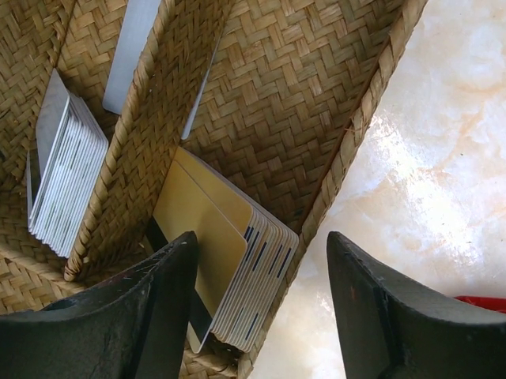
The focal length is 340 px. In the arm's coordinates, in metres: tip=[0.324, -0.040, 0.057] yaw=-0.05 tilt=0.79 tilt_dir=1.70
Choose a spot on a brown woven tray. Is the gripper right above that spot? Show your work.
Brown woven tray: at (307, 54)
Spot straight below the gripper: (263, 238)
Error right in the picture ≈ 0.017 m
Error up in the picture ≈ 0.088 m
Picture right, in the arm's axes = (cos(yaw), sin(yaw)) = (cos(-0.05), sin(-0.05)) = (0.999, -0.050)
Picture up, in the arm's axes = (-sin(yaw), cos(yaw)) = (0.050, 0.999)
Move = error right × picture right + error up × picture up = 0.017 × (0.999, -0.050) + 0.088 × (0.050, 0.999) = (0.021, 0.087) m
Target = tip + move = (0.324, -0.040) + (0.021, 0.087) = (0.345, 0.047) m
Length of the move = √(0.021² + 0.087²) = 0.089 m
Lined up (within 0.02 m)? 0.089 ≥ 0.02, so no
